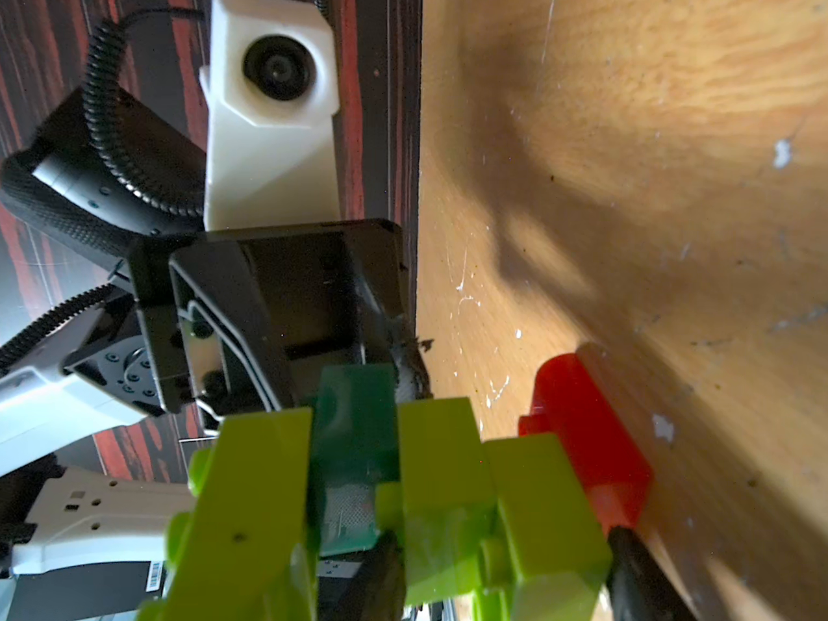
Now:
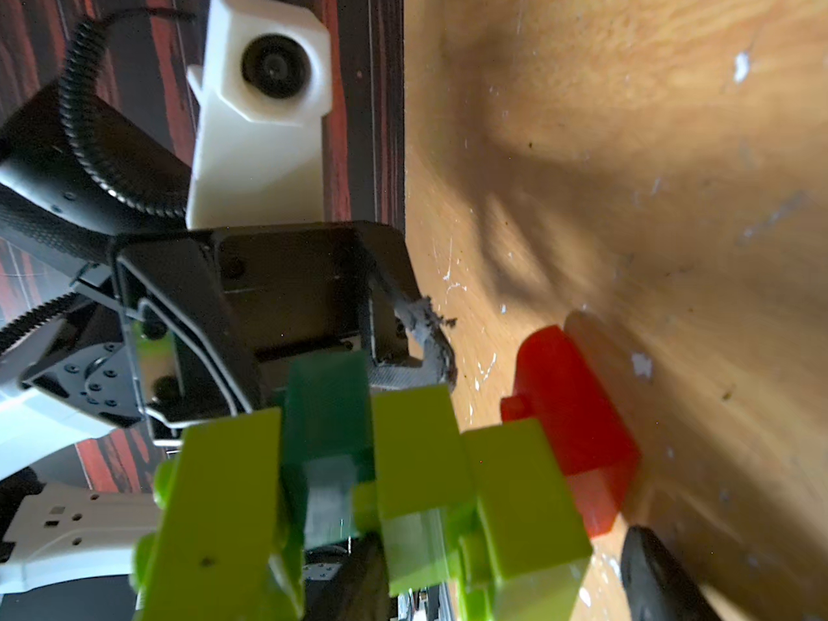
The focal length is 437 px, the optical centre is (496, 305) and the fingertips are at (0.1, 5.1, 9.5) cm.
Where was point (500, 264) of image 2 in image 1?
[516, 287]
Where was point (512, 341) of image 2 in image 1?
[526, 365]
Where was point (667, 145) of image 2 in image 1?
[698, 214]
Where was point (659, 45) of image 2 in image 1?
[693, 110]
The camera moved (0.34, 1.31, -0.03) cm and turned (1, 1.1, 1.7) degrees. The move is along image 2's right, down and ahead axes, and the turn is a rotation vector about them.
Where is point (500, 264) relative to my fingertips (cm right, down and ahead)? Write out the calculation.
Match in image 1: (516, 287)
Lens distortion: small
With the camera's turn undone = (516, 287) rotated by (-1, -1.1, -1.7) degrees = (507, 294)
Parallax in y = 294 - 264 = 30 px
Pixels from centre = 294 - 305 = -11 px
Depth = (focal length × move down - pixels from centre × move ahead) / parallax = (437 × 1.31 - (-11) × (-0.03)) / 30 = (572.47 - 0.33) / 30 = 572.14 / 30 = 19.1 cm
Right of the camera = (x - centre x) × depth / focal length = (500 - 496) × 19.1 / 437 = 0.2 cm
Down from the camera = (y - centre y) × depth / focal length = (264 - 305) × 19.1 / 437 = -1.8 cm
From the fingertips = (right, down, depth) - fingertips = (0.2, -1.8, 19.1) - (0.1, 5.1, 9.5) = (0.1, -6.9, 9.6) cm
Between the fingers? no
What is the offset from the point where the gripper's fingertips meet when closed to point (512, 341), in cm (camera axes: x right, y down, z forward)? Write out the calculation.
Match in image 1: (526, 365)
Lens distortion: small
With the camera's turn undone = (526, 365) rotated by (-1, -1.1, -1.7) degrees = (520, 372)
Parallax in y = 372 - 341 = 31 px
Pixels from centre = 372 - 305 = 67 px
Depth = (focal length × move down - pixels from centre × move ahead) / parallax = (437 × 1.31 - 67 × (-0.03)) / 31 = (572.47 - (-2.01)) / 31 = 574.48 / 31 = 18.5 cm
Right of the camera = (x - centre x) × depth / focal length = (512 - 496) × 18.5 / 437 = 0.7 cm
Down from the camera = (y - centre y) × depth / focal length = (341 - 305) × 18.5 / 437 = 1.5 cm
From the fingertips = (right, down, depth) - fingertips = (0.7, 1.5, 18.5) - (0.1, 5.1, 9.5) = (0.6, -3.6, 9.0) cm
Between the fingers? no
